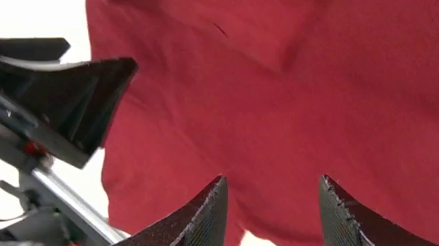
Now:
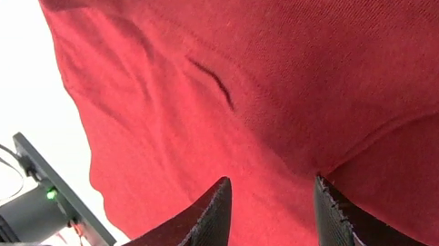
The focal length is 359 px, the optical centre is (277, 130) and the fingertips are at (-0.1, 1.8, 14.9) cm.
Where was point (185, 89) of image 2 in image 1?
[201, 48]
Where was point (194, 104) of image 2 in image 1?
[209, 60]
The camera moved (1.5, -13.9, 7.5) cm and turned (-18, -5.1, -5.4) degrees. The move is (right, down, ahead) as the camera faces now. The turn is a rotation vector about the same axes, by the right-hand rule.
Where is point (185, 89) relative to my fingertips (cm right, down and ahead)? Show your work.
Match in image 1: (201, 48)
Lens distortion: small
Corrected for the turn = (201, 48) rotated by (18, 5.1, 5.4) degrees = (241, -89)
Shift in y = -89 − 89 = -178 px
Pixels from centre = -89 − 130 = -219 px
Depth = (focal length × move down − pixels from centre × move ahead) ÷ shift = (359 × (-13.9) − (-219) × 7.5) ÷ (-178) = (-4990.1 − (-1642.5)) ÷ (-178) = -3347.6 ÷ (-178) = 18.8 cm
Right of the camera = (x − centre x) × depth ÷ focal length = (185 − 277) × 18.8 ÷ 359 = -4.8 cm
Down from the camera = (y − centre y) × depth ÷ focal length = (89 − 130) × 18.8 ÷ 359 = -2.1 cm
From the fingertips = (right, down, depth) − fingertips = (-4.8, -2.1, 18.8) − (-0.1, 1.8, 14.9) = (-4.7, -3.9, 3.9) cm
If I closed now, would that point be between the fingertips? no
